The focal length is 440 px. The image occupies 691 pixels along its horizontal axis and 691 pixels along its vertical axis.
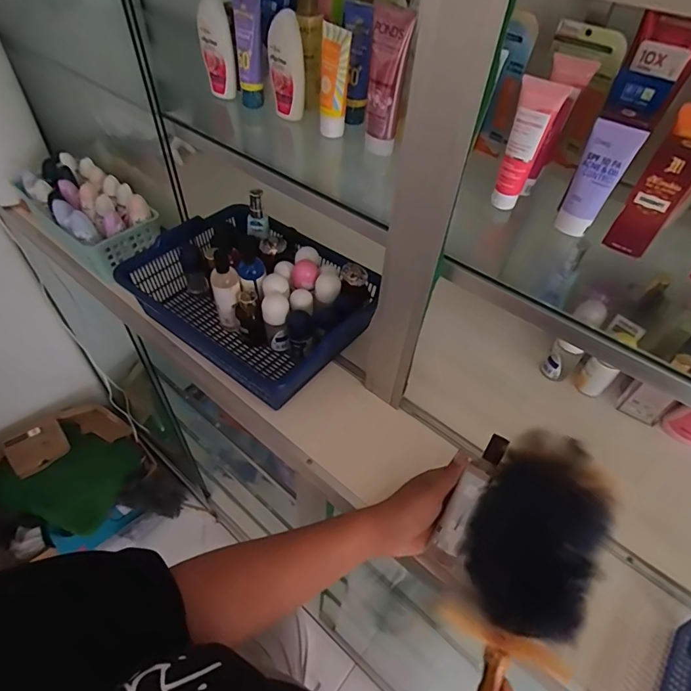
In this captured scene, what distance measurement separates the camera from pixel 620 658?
45.2 centimetres

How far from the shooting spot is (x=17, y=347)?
1.110 meters

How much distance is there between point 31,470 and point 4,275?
629 mm

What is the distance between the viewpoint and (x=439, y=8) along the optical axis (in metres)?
0.305

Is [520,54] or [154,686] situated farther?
[520,54]

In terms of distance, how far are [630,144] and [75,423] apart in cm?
151.2

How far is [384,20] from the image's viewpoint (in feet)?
1.631

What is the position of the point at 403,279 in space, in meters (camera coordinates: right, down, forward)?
(0.061, -0.069, 0.469)

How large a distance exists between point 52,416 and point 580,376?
4.801ft

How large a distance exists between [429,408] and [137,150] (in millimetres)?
811

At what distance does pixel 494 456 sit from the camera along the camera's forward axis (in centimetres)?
47.4

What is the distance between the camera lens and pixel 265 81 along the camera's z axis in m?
0.645

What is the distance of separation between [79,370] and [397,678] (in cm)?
128.4

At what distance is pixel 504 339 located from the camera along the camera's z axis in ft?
2.430

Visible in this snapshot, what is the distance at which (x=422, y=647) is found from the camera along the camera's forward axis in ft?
4.138

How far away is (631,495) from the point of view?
2.321 ft

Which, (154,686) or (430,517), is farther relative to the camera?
(430,517)

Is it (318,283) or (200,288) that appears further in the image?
(200,288)

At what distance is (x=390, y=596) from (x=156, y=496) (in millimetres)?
786

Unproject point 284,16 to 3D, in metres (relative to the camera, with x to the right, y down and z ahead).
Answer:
(-0.077, -0.414, 0.560)

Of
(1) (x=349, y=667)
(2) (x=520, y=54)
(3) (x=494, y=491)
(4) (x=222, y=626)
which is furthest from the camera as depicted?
(1) (x=349, y=667)

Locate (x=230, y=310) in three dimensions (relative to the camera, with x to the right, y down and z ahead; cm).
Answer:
(-17.1, -5.2, 65.1)

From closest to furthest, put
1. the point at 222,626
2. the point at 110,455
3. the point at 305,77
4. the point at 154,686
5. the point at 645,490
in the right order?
1. the point at 154,686
2. the point at 222,626
3. the point at 305,77
4. the point at 645,490
5. the point at 110,455
